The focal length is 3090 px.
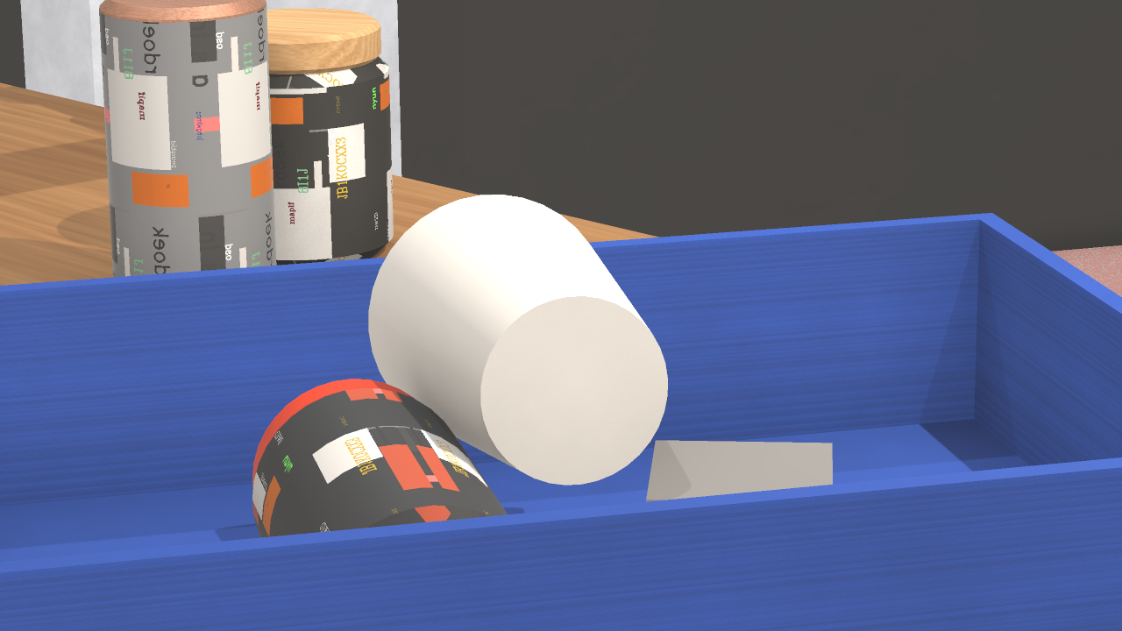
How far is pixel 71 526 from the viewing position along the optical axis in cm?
98.6

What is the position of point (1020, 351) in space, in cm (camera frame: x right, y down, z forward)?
(15.3, 1.2, 103.2)

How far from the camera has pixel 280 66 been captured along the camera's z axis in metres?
1.26

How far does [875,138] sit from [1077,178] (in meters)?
0.28

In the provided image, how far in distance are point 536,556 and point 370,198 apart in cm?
52.7

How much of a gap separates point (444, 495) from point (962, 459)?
27.5cm

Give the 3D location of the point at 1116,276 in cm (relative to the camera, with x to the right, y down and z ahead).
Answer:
(68.0, -4.8, 379.2)

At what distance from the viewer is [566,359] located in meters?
0.87

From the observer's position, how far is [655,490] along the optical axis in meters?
0.86

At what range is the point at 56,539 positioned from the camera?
974mm

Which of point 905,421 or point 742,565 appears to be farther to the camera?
point 905,421

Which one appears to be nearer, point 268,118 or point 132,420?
point 132,420

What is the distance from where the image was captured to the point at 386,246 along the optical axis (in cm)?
132.3

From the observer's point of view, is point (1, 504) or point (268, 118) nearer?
point (1, 504)

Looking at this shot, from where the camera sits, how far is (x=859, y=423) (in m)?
1.07

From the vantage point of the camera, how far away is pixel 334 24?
128.8cm

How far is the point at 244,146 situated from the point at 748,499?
0.48 m

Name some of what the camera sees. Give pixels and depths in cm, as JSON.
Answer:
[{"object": "can", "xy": [188, 135], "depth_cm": 120.9}, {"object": "jar", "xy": [329, 135], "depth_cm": 126.9}]
